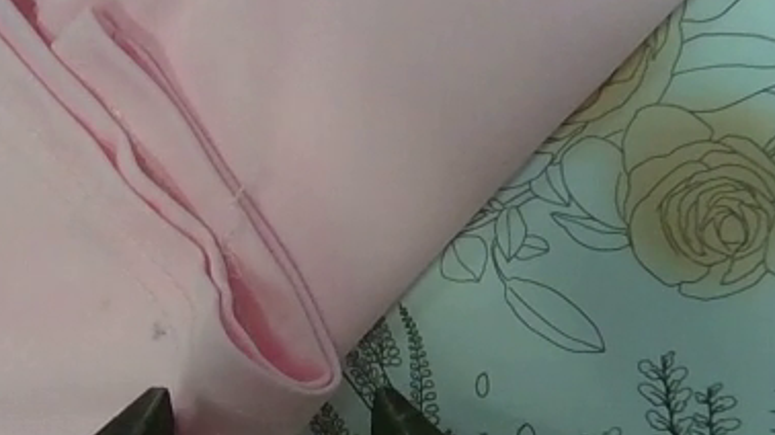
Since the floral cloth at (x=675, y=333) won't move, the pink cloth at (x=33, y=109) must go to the right in the image to meet it.
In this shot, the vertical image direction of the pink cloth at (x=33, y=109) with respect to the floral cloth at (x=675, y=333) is up.
